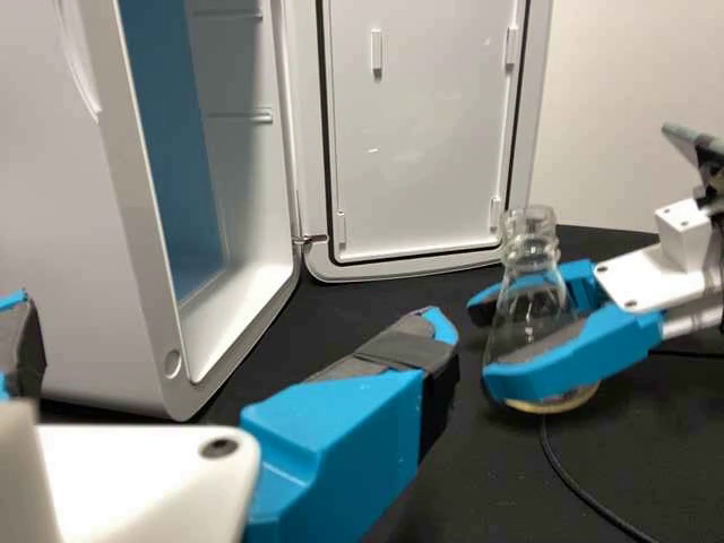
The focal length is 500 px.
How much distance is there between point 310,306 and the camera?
0.52 m

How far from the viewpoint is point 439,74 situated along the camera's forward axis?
0.50m

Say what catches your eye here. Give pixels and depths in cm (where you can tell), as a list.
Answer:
- thin cable (575, 485)
- open door (419, 123): 51.8 cm
- flask (529, 272)

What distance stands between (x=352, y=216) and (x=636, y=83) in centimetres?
38.5

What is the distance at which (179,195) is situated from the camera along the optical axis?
47.8 cm

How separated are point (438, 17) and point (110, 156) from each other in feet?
1.15

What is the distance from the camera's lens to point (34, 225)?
0.28m

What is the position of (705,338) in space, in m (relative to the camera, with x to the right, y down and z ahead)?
(0.296, 0.056, 0.440)

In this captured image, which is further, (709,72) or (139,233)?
(709,72)

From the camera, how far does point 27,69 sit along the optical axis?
0.25 m

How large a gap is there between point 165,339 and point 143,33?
10.27 inches

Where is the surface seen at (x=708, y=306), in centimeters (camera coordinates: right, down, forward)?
(20.3, 1.9, 29.9)

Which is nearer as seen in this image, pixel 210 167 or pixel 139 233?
pixel 139 233

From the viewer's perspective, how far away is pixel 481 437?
0.34 meters

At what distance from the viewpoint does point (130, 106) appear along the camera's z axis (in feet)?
0.88

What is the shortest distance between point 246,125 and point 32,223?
242mm

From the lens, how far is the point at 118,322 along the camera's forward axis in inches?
11.91

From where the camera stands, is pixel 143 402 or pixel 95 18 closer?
pixel 95 18
